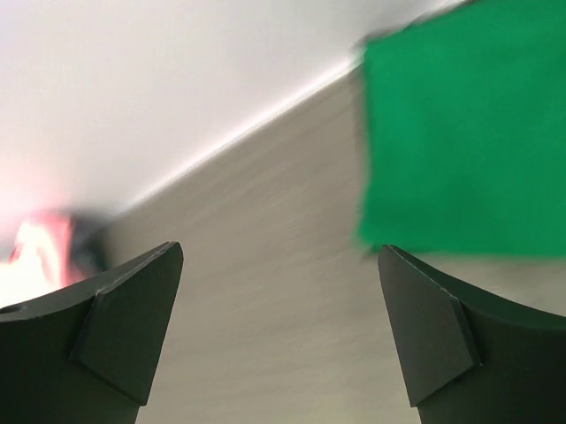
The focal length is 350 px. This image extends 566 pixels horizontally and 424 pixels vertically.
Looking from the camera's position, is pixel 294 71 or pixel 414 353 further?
pixel 294 71

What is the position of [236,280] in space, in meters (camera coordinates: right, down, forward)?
(-0.064, 0.093, 0.466)

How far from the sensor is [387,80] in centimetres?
33.6

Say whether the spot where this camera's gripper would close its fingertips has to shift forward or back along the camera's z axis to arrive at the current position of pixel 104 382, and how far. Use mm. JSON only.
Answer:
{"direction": "back", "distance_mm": 61}

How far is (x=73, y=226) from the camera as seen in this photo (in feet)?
2.06

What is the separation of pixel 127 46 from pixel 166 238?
1.052 feet

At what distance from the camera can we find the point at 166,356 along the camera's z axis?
1.749ft

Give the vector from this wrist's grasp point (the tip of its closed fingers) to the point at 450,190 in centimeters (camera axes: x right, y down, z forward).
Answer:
(14.4, -3.6, 14.3)

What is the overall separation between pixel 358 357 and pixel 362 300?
5.7cm

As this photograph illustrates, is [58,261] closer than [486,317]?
No

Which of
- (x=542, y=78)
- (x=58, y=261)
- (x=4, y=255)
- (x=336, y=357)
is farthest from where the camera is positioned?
(x=4, y=255)

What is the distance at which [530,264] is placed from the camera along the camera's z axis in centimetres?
27.6

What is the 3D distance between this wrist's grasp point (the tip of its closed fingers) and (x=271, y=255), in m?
0.29

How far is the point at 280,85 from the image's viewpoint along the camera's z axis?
42.1 cm

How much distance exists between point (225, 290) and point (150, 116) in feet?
0.81

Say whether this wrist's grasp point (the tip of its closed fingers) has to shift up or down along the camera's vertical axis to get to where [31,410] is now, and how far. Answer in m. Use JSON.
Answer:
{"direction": "down", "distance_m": 0.021}

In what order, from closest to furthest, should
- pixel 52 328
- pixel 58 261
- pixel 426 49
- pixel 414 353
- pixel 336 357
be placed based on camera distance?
pixel 52 328 → pixel 414 353 → pixel 426 49 → pixel 336 357 → pixel 58 261

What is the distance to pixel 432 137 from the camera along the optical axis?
30.7cm

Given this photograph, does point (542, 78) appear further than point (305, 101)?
No

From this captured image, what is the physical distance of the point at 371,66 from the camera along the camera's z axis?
0.35 meters

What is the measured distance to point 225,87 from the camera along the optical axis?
40.4cm

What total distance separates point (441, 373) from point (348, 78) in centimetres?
37.2

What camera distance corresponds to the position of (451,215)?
289 mm

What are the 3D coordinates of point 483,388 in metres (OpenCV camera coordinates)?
(0.042, 0.037, 0.072)

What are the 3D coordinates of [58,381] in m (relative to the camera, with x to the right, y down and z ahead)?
(-0.047, 0.035, 0.071)

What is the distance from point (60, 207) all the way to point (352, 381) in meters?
0.54

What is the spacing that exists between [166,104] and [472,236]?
35.3 cm
